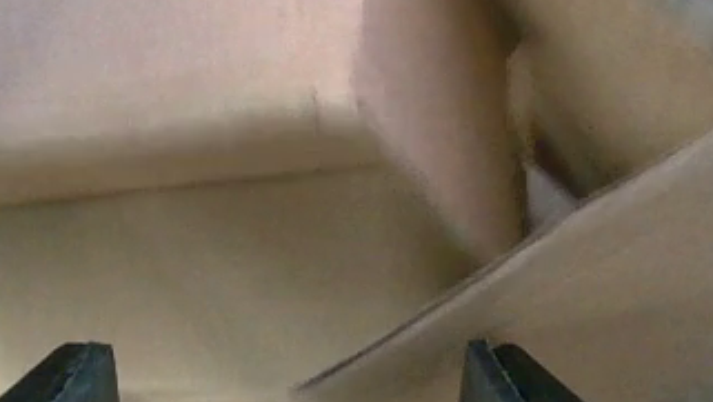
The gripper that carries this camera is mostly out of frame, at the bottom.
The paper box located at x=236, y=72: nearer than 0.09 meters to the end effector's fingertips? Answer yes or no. Yes
